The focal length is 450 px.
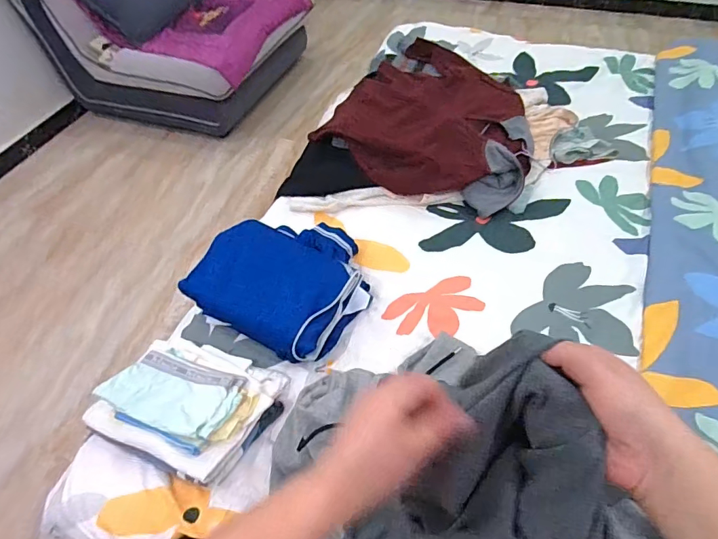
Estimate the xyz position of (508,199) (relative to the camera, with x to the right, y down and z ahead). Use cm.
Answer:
(37.8, -17.6, 111.5)

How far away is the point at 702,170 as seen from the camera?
1115 mm

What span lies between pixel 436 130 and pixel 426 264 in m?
0.398

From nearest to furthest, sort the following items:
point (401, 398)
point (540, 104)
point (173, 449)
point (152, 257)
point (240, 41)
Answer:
point (401, 398), point (173, 449), point (540, 104), point (152, 257), point (240, 41)

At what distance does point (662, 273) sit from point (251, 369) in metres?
0.881

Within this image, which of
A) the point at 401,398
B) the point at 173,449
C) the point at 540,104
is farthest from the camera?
the point at 540,104

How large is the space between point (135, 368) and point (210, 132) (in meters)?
1.990

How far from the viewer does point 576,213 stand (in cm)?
109.0

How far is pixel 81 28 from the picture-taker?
91.44 inches

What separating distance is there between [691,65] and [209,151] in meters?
2.124

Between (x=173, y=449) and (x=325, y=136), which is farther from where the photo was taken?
(x=325, y=136)

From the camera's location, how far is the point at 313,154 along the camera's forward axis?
1.299 m

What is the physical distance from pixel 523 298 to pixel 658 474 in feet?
2.373

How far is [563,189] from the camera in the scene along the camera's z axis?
114.8 centimetres

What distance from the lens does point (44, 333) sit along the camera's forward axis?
1836 millimetres

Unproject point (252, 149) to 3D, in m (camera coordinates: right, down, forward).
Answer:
(-0.545, -0.622, 2.401)

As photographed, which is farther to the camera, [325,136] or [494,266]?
[325,136]

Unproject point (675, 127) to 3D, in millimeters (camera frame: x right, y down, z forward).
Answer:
(928, -414, 1255)

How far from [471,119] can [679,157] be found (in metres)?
0.587

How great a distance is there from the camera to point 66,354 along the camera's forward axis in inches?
69.29

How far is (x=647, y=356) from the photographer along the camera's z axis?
0.821 m

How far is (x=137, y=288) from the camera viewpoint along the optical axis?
6.219 feet

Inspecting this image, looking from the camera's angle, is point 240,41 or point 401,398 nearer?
point 401,398
